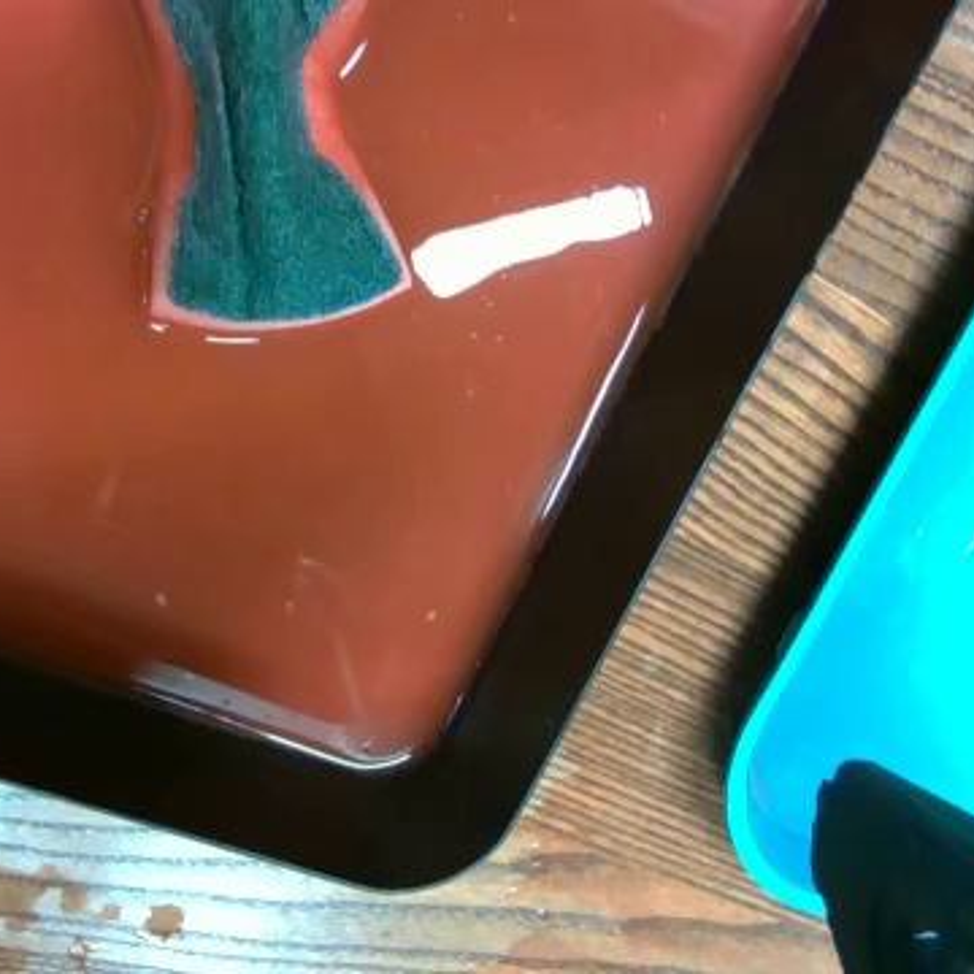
### In gripper-forward terms, how far away is the green sponge at (285, 255) from the tips (inches)?
3.6

### does the gripper need to shift left to line up with the green sponge at (285, 255)
Yes

### how far up or down should you move the gripper, in its own frame, to line up on the green sponge at (285, 255) (inches)? Positive means down.
-1.6

